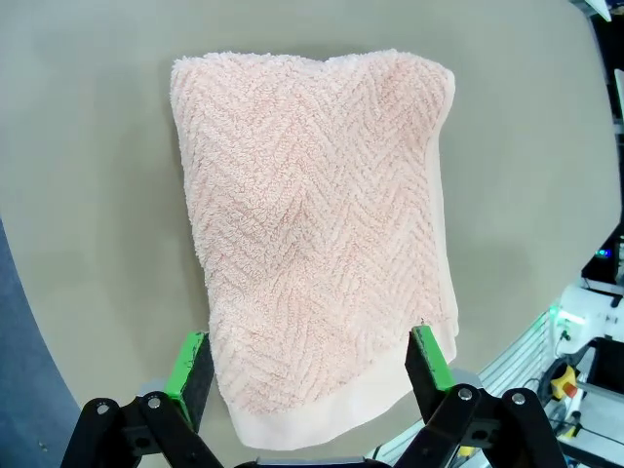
What's the z-distance of the surface at (232,171) from the camera in centimetres? Answer: 18.8 centimetres
From the camera, how far is the surface at (529,76) in centimetres? Answer: 42.3 centimetres
Estimate the distance from the camera to the surface at (485,322). Report lengths in centimetres. Answer: 40.0 centimetres
Please determine whether the surface at (531,132) is closer to the camera than the surface at (609,327). Answer: yes
How far apart are the surface at (529,76) and the surface at (136,67) in real space, point to point in centimetres? Answer: 51.7 centimetres
Is it the case that the surface at (136,67) lies farther from the camera than the surface at (402,26)? Answer: no
